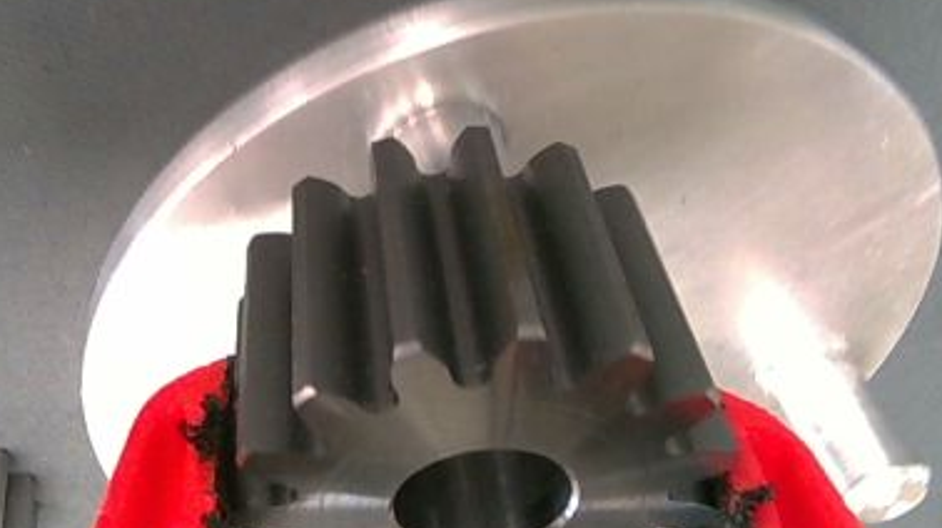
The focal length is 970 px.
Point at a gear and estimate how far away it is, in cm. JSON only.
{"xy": [477, 397], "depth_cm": 7.3}
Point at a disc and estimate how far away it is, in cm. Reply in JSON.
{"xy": [776, 160], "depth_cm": 13.8}
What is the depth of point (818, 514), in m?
0.074
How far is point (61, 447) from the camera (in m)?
0.158
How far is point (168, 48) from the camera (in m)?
0.113
